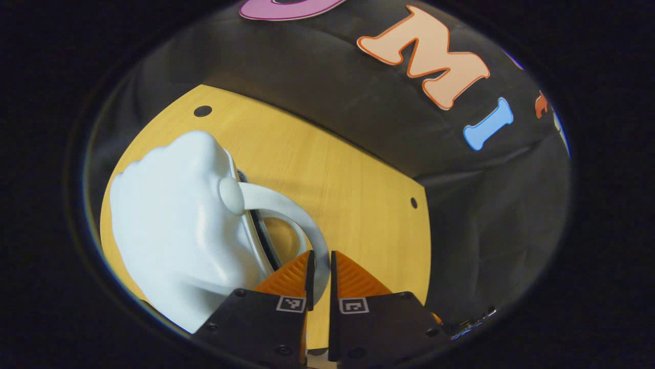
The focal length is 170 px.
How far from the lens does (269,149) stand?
1.283 feet

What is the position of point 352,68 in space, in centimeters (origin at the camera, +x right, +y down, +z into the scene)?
(5.9, -32.0, 28.6)

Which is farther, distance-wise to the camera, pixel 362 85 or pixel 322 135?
pixel 322 135

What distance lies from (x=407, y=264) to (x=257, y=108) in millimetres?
773

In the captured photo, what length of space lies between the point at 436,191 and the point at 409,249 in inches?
15.38

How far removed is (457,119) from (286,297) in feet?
1.91

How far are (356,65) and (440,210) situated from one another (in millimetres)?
780

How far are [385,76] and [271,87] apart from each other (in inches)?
12.28

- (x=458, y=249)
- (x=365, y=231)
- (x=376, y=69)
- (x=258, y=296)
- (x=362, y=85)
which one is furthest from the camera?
(x=458, y=249)

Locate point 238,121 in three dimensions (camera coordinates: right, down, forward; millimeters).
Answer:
(-246, -209, 371)

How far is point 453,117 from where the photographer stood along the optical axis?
338mm

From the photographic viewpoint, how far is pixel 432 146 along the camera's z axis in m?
0.47

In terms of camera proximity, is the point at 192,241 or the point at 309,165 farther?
the point at 309,165

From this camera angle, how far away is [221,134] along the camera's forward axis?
33.4 centimetres

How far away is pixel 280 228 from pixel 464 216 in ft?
2.66

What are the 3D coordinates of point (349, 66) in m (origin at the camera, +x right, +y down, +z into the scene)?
(0.050, -0.324, 0.282)

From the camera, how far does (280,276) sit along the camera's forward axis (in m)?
0.09

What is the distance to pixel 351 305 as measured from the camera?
0.198 ft

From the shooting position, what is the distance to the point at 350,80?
1.049 feet

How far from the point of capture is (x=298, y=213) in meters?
0.14

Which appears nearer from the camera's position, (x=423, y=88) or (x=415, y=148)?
(x=423, y=88)

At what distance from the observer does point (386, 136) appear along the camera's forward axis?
19.05 inches

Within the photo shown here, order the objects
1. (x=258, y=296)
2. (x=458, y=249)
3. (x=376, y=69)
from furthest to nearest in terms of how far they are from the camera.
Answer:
(x=458, y=249)
(x=376, y=69)
(x=258, y=296)
